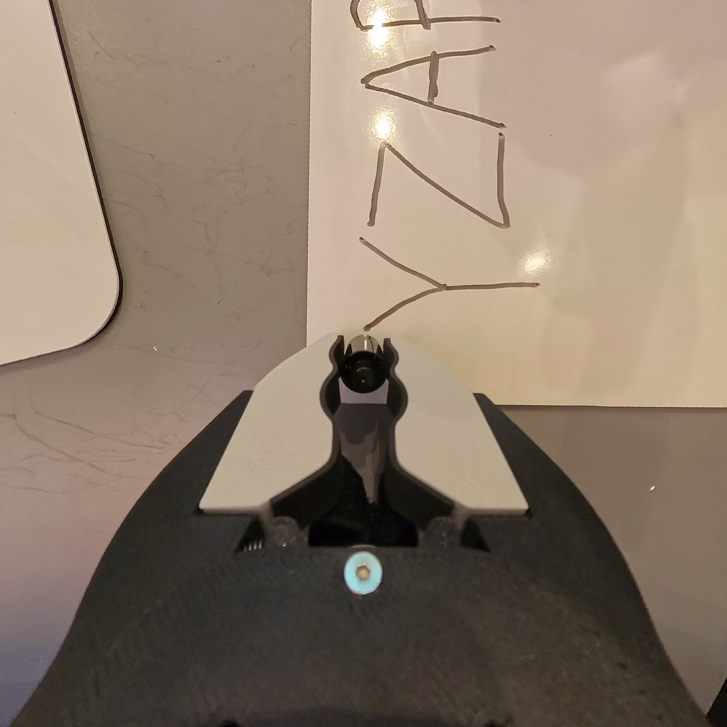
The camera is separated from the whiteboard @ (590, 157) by 15.1 cm.
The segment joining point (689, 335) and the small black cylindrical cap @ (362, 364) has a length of 16.6 cm.
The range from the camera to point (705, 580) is 14.9 cm.
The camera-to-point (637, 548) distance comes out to 14.9 cm.
